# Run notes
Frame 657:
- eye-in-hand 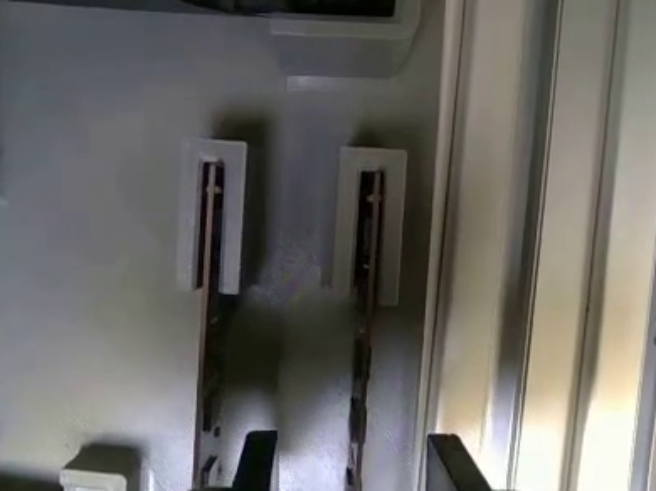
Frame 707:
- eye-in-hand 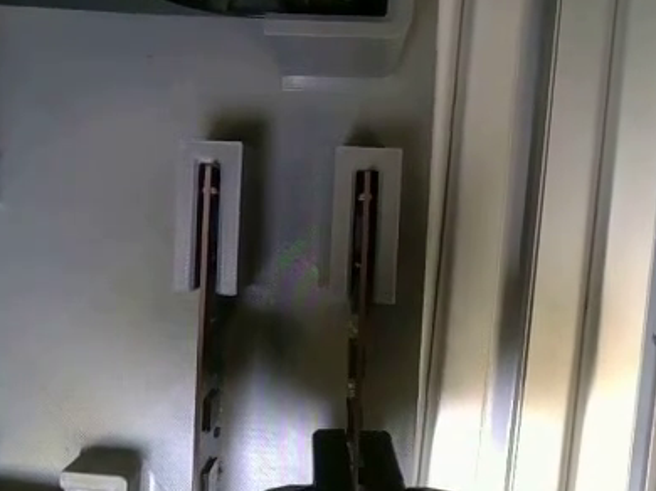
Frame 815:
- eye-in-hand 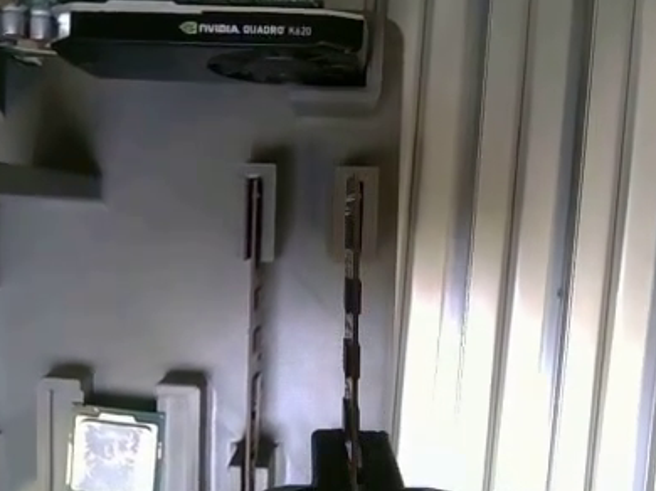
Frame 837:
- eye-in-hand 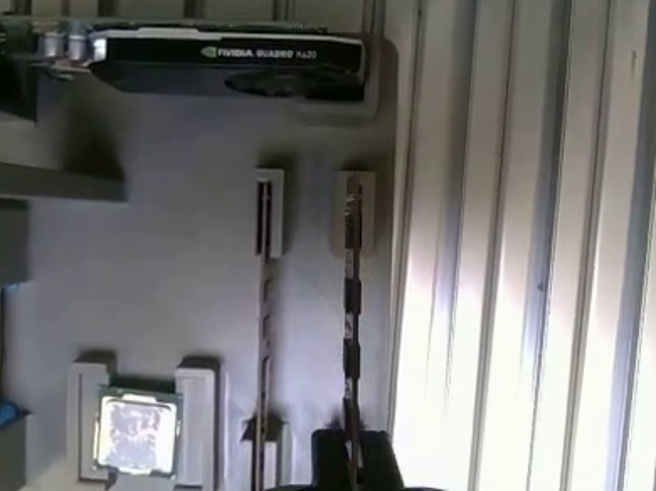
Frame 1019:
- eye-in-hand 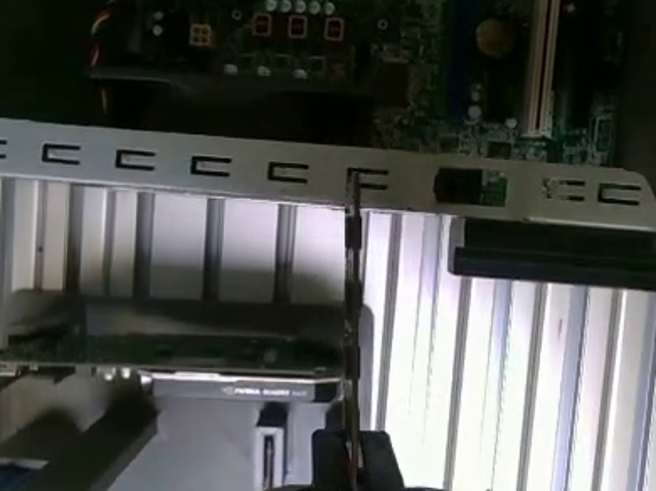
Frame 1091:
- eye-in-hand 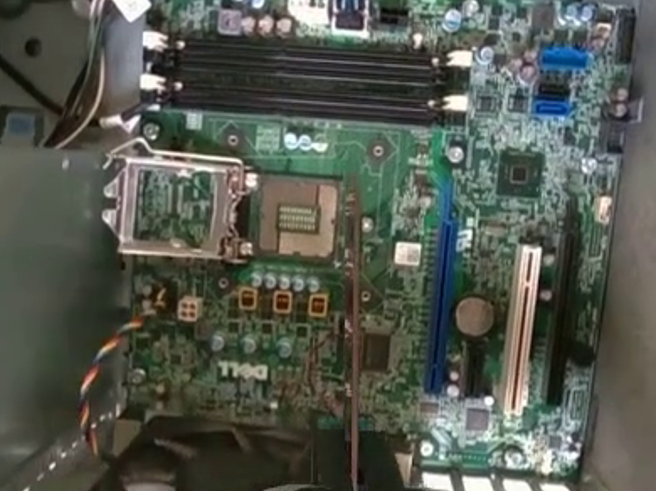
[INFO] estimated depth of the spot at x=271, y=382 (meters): 0.358
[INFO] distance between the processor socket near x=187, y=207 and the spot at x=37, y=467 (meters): 0.144
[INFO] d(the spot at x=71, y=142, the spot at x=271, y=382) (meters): 0.166
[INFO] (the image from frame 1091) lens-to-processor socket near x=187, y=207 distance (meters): 0.349
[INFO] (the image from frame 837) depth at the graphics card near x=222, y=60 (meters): 0.211
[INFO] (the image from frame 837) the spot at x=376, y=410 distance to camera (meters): 0.288
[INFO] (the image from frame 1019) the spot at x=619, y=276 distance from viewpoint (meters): 0.219
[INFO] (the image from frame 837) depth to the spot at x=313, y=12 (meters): 0.283
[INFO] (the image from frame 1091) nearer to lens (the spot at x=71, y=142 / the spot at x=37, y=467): spot at x=37, y=467
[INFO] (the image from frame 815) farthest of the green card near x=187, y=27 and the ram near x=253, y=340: ram
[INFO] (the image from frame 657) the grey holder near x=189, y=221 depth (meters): 0.158
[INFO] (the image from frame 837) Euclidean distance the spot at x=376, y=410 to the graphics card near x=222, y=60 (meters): 0.161
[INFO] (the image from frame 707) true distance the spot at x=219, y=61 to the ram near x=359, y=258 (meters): 0.063
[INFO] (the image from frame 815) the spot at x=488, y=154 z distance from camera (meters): 0.256
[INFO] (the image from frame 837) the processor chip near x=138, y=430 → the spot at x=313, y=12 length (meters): 0.193
